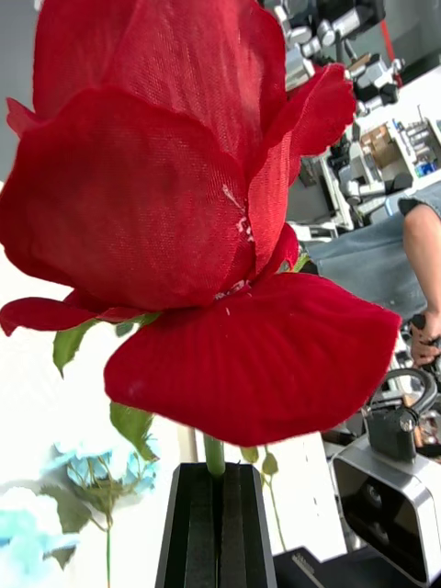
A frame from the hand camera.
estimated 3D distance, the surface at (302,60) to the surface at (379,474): 2710 millimeters
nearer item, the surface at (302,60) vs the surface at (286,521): the surface at (286,521)
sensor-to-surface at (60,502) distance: 378 millimeters
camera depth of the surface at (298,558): 179 millimeters
